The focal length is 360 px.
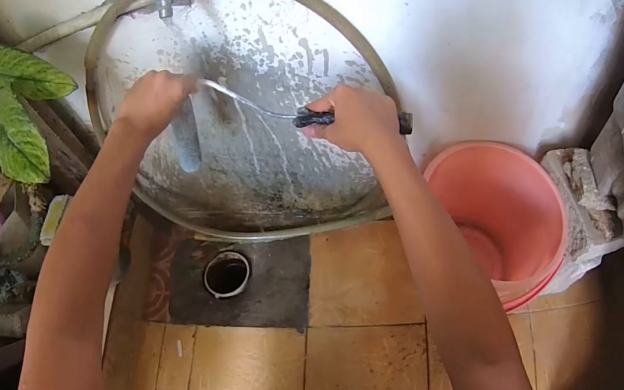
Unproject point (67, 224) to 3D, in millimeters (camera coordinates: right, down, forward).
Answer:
(-204, 21, 249)

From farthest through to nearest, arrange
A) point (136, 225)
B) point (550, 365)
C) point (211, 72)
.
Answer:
point (136, 225)
point (550, 365)
point (211, 72)

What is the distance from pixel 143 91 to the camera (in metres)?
0.36

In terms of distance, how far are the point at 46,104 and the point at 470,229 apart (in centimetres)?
92.5

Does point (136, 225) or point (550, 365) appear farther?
point (136, 225)

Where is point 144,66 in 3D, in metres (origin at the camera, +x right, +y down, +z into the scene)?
(-0.262, -0.213, 0.504)

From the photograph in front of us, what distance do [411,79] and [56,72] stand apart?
1.703ft

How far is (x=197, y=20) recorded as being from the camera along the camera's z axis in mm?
442

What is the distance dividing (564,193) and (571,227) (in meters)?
0.06

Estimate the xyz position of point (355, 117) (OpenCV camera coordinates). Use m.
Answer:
(0.047, -0.082, 0.373)

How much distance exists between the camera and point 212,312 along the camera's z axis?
0.76 metres

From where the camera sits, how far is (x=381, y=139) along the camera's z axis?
356 millimetres

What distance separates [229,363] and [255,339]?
7.9cm

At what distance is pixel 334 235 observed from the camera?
32.57 inches

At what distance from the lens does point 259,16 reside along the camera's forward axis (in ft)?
1.45

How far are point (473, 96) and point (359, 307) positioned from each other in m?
0.47

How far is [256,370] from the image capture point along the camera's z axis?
666mm

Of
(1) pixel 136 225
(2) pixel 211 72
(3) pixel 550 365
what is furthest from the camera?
(1) pixel 136 225

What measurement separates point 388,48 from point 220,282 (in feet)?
2.14

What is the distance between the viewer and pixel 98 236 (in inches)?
10.16

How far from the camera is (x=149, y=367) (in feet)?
2.24
